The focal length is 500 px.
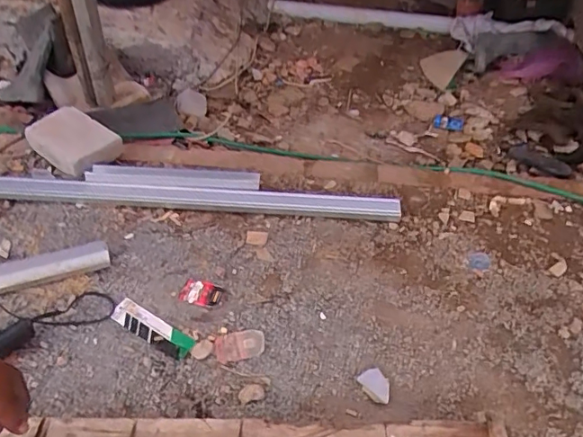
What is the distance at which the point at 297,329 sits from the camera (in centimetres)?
134.8

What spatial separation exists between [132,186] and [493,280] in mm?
1148

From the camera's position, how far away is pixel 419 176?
177.3cm

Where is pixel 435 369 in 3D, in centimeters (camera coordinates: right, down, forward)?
(37.7, 39.3, 130.8)

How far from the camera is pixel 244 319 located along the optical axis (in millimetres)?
1346

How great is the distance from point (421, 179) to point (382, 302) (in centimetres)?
54.5

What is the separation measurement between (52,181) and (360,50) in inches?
52.20

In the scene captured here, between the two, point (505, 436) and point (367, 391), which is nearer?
point (505, 436)

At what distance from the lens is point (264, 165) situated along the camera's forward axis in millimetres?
1664

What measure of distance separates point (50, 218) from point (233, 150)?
61.7cm

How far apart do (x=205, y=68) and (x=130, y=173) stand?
0.551 m

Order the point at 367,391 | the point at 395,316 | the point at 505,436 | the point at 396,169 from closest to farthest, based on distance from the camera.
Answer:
the point at 505,436 → the point at 367,391 → the point at 395,316 → the point at 396,169

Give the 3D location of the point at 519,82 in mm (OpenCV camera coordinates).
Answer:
(1080, -646, 2373)

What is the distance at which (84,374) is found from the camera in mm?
1236

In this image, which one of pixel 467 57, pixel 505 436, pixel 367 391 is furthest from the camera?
pixel 467 57

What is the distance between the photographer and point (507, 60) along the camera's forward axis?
2390 millimetres

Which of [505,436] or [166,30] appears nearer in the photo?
[505,436]

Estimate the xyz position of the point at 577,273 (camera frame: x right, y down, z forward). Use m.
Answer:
(0.910, 0.176, 1.597)

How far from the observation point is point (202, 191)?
62.21 inches

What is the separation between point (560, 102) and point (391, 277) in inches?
54.57

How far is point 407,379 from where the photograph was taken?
128.5 centimetres

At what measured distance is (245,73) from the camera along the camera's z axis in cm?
201.7

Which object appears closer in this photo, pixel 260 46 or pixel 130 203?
pixel 130 203
